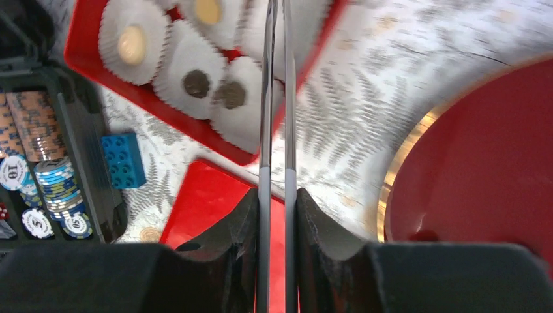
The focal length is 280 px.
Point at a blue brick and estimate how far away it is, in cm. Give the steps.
Location: (121, 151)
Edge pixels: (117, 134), (130, 188)
Span in pixels = sqrt((130 - 117)^2 + (188 - 134)^2) = 56 px
Physical span: about 6.3 cm
Depth = focal length * physical span / span in pixels = 280 * 6.3 / 56 = 31.5 cm
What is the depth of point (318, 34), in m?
0.243
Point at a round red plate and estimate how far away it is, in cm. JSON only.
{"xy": [471, 195], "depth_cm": 28.4}
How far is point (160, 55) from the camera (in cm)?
28.8
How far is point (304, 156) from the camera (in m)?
0.305
